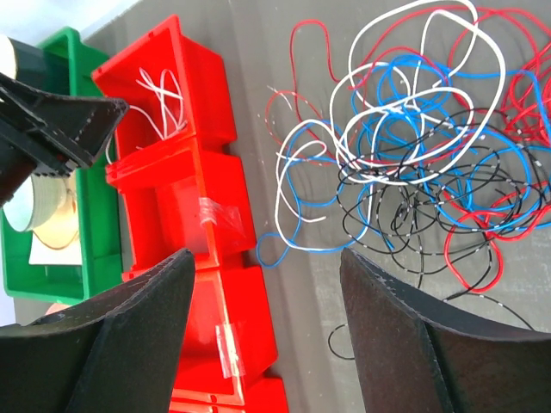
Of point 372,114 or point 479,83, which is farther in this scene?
point 372,114

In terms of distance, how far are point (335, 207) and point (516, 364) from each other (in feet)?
0.909

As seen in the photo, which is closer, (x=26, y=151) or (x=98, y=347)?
(x=98, y=347)

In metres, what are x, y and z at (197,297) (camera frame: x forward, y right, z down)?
(0.414, -0.096, 0.108)

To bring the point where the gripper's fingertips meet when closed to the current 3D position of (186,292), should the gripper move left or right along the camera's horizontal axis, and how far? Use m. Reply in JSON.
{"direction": "left", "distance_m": 0.031}

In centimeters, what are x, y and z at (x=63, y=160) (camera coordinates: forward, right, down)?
(30.2, -19.2, -4.4)

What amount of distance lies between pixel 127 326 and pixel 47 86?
1.605 ft

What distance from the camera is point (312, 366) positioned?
1.111ft

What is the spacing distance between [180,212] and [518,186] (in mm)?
349

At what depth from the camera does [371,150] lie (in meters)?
0.302

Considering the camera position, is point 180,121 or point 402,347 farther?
point 180,121

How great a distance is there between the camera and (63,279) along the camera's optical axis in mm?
567

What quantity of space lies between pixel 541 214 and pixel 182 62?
0.314 meters

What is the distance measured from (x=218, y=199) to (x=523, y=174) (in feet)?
0.813

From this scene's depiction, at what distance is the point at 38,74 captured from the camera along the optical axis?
1.404 ft

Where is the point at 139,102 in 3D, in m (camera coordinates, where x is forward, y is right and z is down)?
(0.447, -0.181, -0.142)

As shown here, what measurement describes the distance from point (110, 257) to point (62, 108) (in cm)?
23.3

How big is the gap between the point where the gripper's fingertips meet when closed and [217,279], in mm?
160

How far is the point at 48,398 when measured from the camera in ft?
0.182

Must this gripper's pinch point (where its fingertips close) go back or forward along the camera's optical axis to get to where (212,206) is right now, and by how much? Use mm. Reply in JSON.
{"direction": "forward", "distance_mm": 154}

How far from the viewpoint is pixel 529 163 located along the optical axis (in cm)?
24.5

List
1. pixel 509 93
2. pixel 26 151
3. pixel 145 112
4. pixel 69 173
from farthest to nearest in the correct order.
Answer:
pixel 145 112, pixel 69 173, pixel 26 151, pixel 509 93

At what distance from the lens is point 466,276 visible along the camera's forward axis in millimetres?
267

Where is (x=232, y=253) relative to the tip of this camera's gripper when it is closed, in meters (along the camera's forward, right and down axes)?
(0.185, -0.038, 0.023)

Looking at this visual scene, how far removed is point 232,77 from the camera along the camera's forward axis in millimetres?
380

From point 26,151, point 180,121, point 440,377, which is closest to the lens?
point 440,377

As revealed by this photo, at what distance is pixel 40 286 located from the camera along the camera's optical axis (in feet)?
1.801
